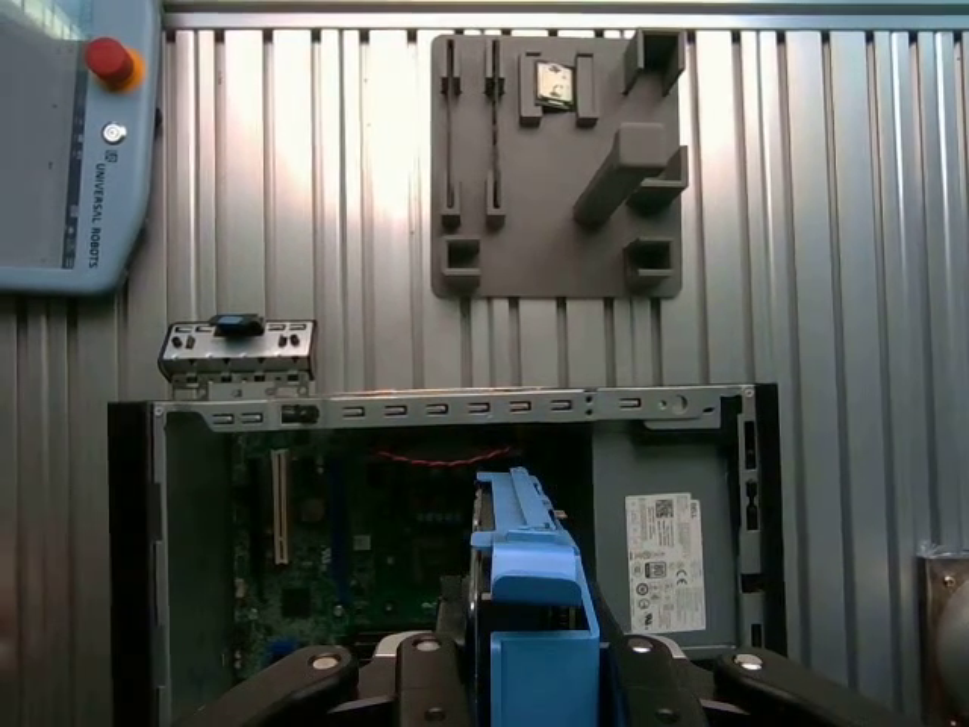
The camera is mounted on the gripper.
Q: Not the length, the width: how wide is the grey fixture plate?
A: 204 mm
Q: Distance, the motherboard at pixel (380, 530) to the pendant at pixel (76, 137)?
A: 384 mm
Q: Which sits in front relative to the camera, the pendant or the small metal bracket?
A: the small metal bracket
